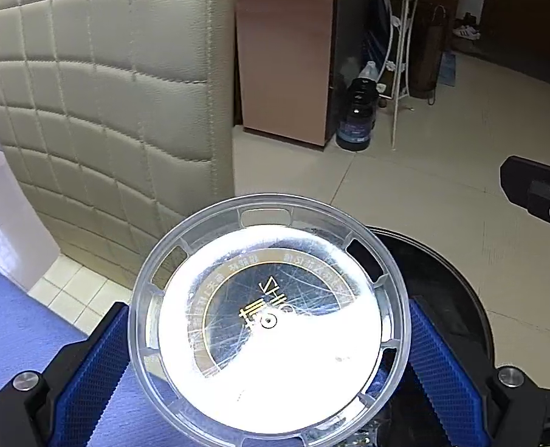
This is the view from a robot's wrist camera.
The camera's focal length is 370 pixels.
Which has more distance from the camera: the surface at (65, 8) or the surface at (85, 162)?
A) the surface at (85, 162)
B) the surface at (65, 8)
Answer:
A)
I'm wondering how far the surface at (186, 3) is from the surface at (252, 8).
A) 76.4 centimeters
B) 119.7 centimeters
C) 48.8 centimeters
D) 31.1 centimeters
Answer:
B)
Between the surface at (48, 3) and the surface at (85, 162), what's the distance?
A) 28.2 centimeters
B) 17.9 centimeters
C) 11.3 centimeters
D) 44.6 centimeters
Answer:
B)
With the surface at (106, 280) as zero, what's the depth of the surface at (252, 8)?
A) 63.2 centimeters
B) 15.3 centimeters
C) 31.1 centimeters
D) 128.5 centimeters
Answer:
A)
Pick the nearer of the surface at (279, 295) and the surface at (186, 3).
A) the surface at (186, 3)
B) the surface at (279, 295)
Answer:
B)
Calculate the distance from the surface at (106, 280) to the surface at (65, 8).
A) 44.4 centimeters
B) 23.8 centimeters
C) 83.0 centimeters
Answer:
A)
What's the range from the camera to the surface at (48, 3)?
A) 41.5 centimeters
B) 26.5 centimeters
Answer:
B)
